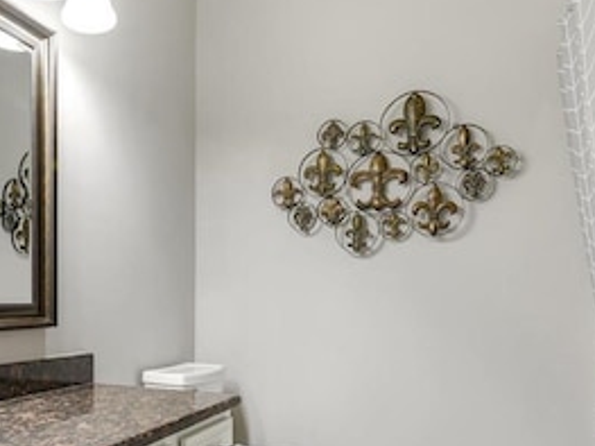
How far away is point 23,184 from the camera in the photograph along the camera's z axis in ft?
5.46

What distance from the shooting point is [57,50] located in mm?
1860

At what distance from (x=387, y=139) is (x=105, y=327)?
1373mm

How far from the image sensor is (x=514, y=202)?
250 cm

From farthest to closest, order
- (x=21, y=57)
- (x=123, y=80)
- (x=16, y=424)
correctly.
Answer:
(x=123, y=80), (x=21, y=57), (x=16, y=424)

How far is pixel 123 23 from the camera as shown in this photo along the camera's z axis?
230 centimetres

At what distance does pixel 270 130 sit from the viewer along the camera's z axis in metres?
2.84

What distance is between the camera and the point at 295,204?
8.99ft

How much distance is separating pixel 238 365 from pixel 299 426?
38 centimetres

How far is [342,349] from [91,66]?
58.7 inches

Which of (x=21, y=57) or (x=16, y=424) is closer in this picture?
(x=16, y=424)

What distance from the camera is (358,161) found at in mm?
2675

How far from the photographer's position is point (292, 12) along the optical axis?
9.46 ft

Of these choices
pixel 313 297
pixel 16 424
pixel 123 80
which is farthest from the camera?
pixel 313 297

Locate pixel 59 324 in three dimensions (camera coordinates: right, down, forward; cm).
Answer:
(-74, 32, 179)

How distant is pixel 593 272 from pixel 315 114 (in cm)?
128

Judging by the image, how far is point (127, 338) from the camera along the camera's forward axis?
219 cm

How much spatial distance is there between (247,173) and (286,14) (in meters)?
0.71

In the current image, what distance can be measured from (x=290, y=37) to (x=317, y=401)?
160 cm

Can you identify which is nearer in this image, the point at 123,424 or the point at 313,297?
the point at 123,424

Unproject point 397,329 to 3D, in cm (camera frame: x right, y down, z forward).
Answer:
(38, 45, 257)

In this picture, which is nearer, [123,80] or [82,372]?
[82,372]

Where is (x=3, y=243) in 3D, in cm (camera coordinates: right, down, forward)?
(-81, 5, 157)
